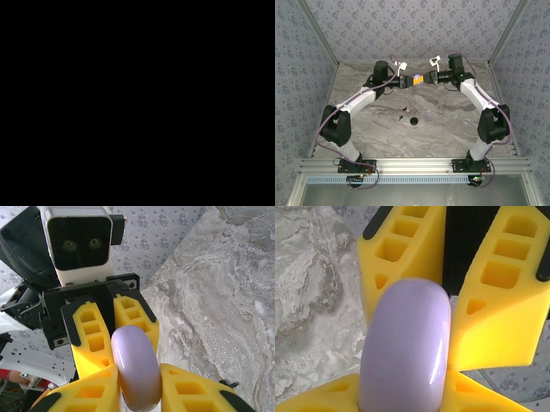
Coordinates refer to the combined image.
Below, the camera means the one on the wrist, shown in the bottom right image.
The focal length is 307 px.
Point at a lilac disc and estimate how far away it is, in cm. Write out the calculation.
Position in the image: (405, 363)
Endpoints: (361, 364), (445, 372)
Size in the image = √((445 - 361)² + (372 - 364)²) = 84 px
Actual size ≈ 1.9 cm
Distance = focal length × actual size / size in the image = 307 × 1.9 / 84 = 6.9 cm
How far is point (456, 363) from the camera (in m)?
0.089
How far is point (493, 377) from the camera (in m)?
0.786
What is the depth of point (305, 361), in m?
0.398
